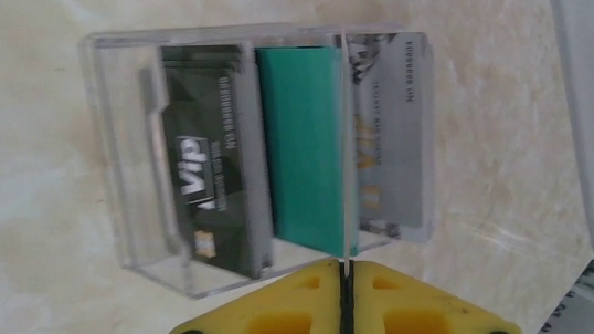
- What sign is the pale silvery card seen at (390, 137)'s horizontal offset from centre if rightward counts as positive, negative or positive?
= positive
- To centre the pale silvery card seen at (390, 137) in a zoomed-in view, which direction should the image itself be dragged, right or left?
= left
